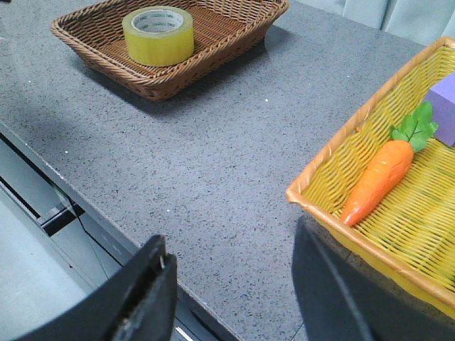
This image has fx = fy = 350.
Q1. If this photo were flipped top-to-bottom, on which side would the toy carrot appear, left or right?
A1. right

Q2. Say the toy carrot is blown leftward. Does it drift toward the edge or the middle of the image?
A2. the middle

